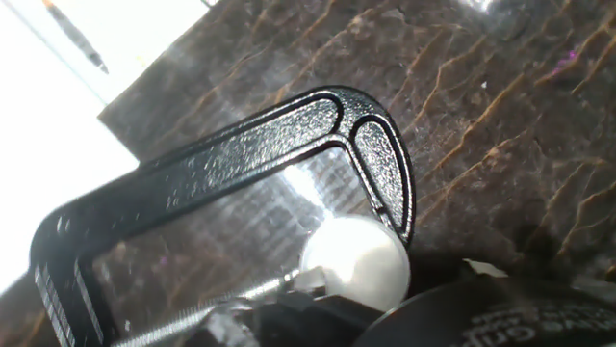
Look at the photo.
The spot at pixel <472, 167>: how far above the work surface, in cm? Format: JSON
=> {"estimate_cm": 0.0}
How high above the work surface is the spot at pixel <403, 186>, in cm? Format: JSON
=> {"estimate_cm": 1.7}
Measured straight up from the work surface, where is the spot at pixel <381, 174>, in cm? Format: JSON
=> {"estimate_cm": 1.5}
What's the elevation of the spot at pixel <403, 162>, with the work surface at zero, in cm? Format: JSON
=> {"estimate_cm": 1.6}
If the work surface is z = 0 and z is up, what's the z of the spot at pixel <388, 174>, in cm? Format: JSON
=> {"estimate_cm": 1.6}
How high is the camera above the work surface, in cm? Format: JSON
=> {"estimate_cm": 33.7}
